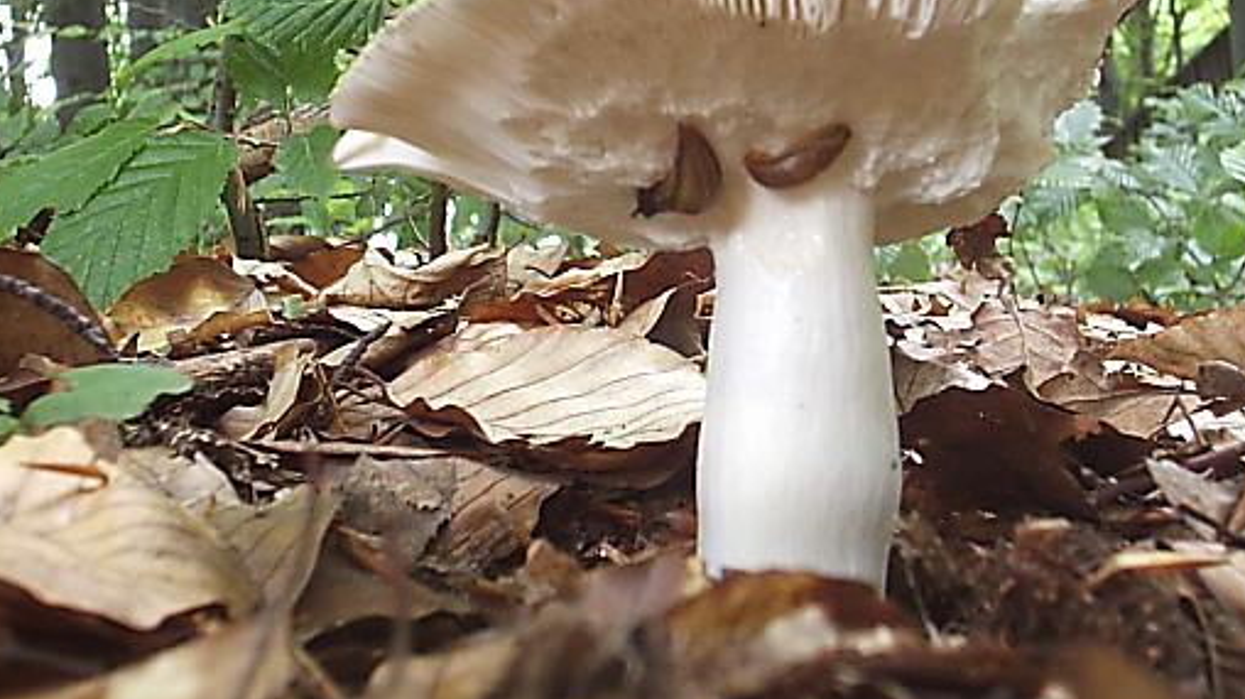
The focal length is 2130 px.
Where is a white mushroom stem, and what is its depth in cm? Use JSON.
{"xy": [797, 391], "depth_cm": 32.6}
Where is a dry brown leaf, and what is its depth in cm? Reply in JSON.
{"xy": [555, 388], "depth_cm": 39.2}
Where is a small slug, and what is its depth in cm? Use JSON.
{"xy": [797, 158], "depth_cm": 33.2}
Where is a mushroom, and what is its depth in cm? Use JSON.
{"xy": [773, 118], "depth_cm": 32.9}
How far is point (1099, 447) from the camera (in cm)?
39.7
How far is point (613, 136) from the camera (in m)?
0.337
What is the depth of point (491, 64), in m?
0.325
